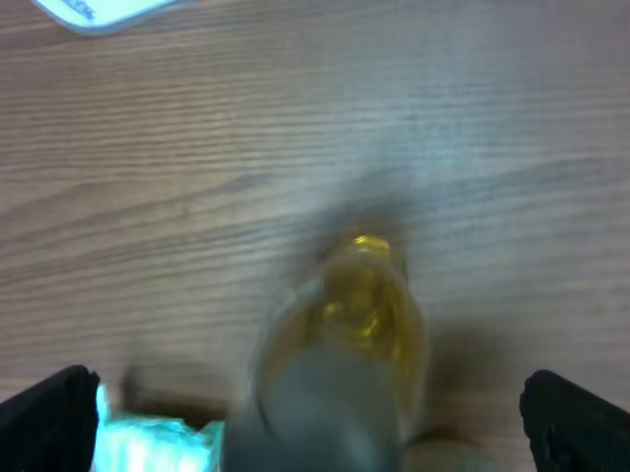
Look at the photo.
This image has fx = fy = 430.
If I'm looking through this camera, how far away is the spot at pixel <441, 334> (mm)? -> Roughly 223 mm.
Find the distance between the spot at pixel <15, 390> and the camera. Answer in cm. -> Looks like 26.7 cm.
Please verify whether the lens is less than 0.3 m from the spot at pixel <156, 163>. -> Yes.
